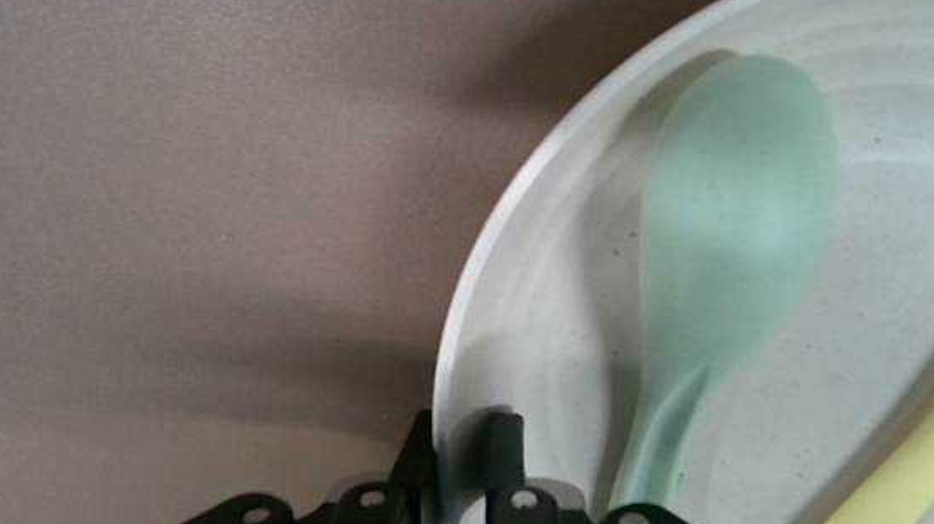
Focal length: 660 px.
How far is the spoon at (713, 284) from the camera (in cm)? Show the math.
Physical size ~ 3.5 cm
Endpoints: (638, 275), (800, 295)
Apparent size = sqrt((800 - 638)**2 + (295 - 275)**2) = 163 px
Depth = focal length * physical size / apparent size = 660 * 3.5 / 163 = 14.2 cm
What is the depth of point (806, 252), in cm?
13.9
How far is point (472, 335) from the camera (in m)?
0.141
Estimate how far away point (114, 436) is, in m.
0.171
